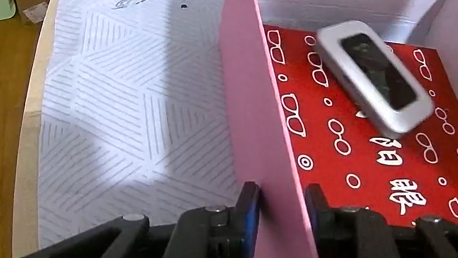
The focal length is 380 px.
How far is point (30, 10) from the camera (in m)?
1.120
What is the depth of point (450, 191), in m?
0.236
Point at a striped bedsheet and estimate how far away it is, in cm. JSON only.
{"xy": [130, 96], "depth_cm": 25.6}
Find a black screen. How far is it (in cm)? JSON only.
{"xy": [374, 81], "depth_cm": 27.0}
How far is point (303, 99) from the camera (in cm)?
25.9
